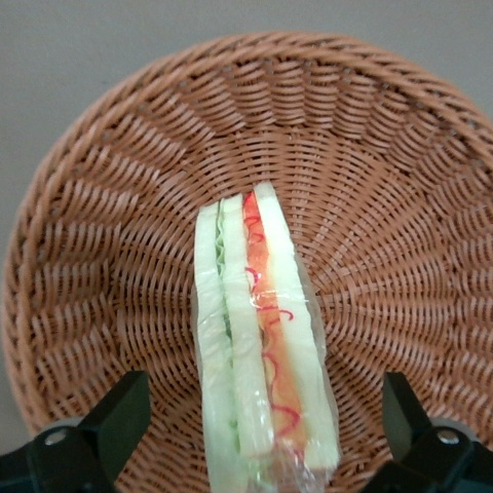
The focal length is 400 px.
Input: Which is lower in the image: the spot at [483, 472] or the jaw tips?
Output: the spot at [483, 472]
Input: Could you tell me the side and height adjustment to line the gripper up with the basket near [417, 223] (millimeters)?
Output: 87 mm to the right / 55 mm up
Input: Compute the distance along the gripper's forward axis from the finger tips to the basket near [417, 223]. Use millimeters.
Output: 97 mm
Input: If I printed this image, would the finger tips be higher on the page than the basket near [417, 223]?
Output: no
